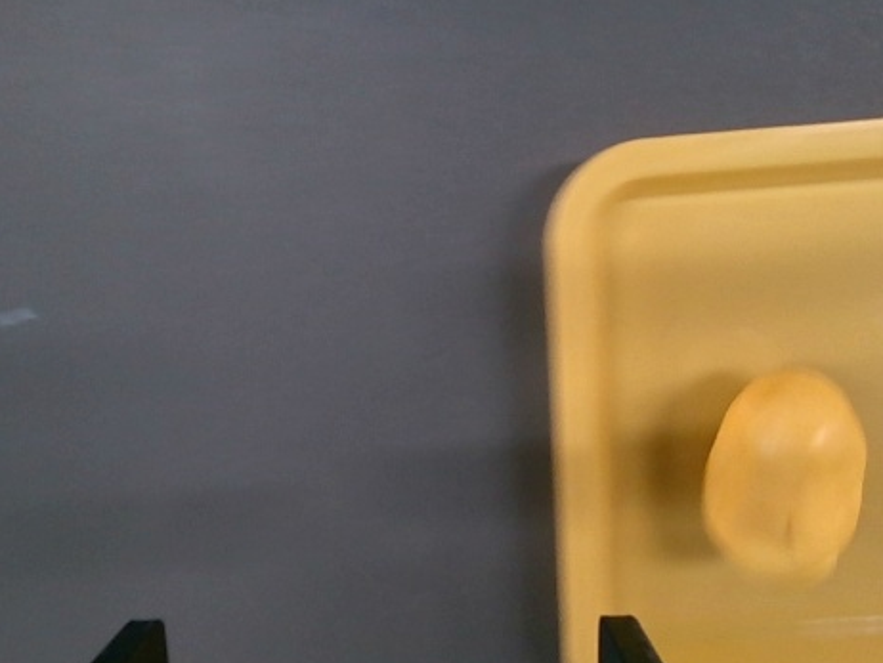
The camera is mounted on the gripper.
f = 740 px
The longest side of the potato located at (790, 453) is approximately 4 inches.
